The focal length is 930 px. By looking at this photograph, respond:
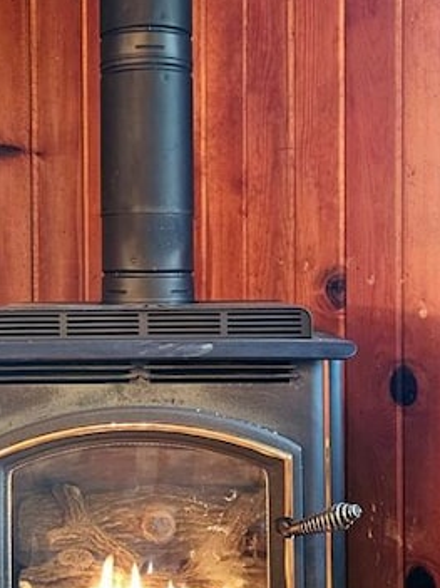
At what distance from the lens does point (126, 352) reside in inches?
51.8

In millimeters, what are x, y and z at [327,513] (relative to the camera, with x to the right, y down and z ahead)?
(144, 298, 1289)

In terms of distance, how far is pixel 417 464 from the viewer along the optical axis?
5.75 ft

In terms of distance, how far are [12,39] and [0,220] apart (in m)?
0.39

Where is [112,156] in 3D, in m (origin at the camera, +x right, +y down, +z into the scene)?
(-0.19, -0.24, 1.60)

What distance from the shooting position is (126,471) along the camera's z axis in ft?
4.49

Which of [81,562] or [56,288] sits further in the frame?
[56,288]

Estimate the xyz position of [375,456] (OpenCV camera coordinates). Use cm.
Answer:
(29, 31, 181)

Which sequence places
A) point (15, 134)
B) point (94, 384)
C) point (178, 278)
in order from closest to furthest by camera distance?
point (94, 384) → point (178, 278) → point (15, 134)

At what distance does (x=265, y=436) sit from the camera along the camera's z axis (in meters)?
1.33

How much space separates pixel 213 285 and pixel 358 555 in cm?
64

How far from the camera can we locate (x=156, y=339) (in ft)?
4.40

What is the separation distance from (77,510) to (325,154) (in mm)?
877

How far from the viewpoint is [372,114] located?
1.79 meters

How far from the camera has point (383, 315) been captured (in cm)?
179

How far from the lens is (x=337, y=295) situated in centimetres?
186

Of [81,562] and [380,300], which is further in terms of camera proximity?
[380,300]

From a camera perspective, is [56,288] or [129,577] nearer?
[129,577]

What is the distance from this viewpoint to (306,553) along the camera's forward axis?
1.34 meters

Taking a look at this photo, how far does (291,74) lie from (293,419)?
854 mm

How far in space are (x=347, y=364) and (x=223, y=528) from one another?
56 centimetres

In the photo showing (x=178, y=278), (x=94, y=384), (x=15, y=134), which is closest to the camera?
(x=94, y=384)

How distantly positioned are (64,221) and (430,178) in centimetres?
80
